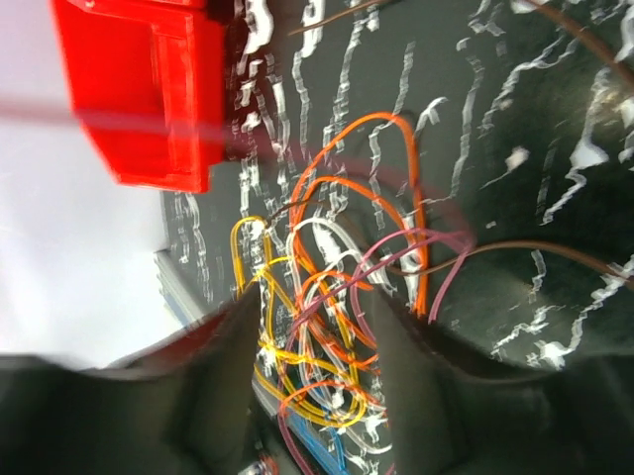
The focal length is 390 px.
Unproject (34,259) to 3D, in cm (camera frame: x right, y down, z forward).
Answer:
(-36.8, 2.3, 49.2)

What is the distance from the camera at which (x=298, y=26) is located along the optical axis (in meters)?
0.199

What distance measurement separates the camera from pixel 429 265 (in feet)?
0.565

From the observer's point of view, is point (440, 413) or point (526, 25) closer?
point (440, 413)

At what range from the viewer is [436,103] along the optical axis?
14.8 centimetres

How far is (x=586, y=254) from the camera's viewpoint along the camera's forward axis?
0.120 metres

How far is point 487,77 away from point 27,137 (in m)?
0.491

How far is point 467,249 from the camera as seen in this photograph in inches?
6.09

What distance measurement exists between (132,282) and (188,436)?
0.596 metres

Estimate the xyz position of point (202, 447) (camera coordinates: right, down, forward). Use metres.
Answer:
(-0.022, 0.037, 0.070)

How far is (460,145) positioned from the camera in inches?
5.72

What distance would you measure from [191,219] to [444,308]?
31.3 cm

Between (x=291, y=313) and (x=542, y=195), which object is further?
(x=291, y=313)

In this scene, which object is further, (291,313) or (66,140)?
(66,140)

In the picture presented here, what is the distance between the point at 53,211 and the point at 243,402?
495mm

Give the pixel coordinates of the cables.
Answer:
(307, 346)

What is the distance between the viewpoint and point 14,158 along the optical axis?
0.431 metres

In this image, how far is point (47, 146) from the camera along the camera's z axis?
1.456ft
